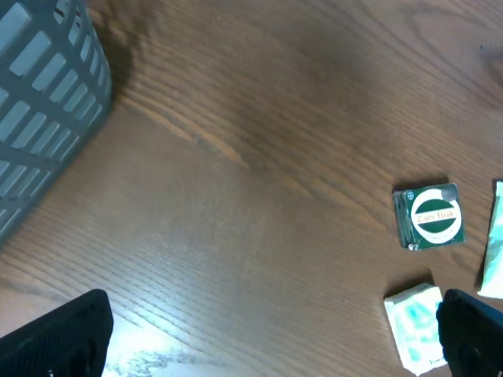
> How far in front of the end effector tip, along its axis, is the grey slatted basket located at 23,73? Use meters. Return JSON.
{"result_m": 0.121}
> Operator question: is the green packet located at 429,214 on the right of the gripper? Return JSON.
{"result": true}
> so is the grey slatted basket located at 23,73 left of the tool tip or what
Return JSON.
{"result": true}
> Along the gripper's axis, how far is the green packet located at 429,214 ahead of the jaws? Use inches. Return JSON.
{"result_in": 9.0}
